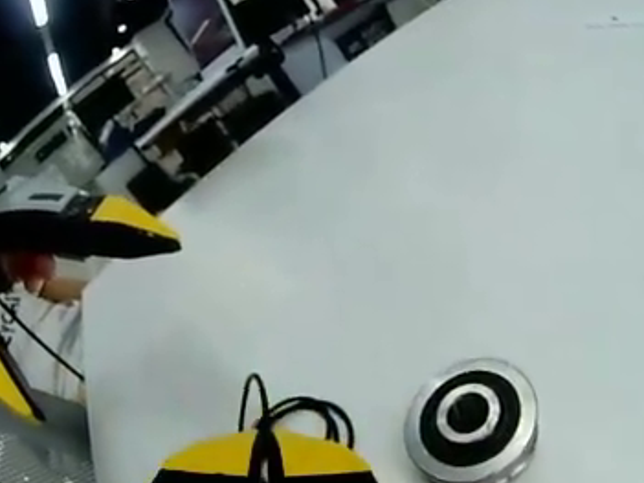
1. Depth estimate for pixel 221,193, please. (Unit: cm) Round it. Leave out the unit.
44
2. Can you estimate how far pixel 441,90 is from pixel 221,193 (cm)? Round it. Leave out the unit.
27
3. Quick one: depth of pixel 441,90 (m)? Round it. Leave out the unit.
0.35
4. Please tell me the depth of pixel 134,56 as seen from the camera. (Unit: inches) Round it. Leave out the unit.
142
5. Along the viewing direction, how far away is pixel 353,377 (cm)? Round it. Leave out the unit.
16
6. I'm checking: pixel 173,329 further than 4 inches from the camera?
yes
